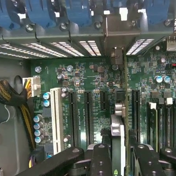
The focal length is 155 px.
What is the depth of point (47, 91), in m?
0.202
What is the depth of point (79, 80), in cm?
20.1
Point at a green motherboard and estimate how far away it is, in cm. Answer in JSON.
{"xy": [82, 72], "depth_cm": 20.1}
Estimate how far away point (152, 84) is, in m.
0.200
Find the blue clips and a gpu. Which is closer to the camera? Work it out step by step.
Blue clips: at (77, 7), depth: about 7.5 cm
Gpu: at (118, 132), depth: about 13.3 cm
Depths: 7.5 < 13.3
Closer: blue clips
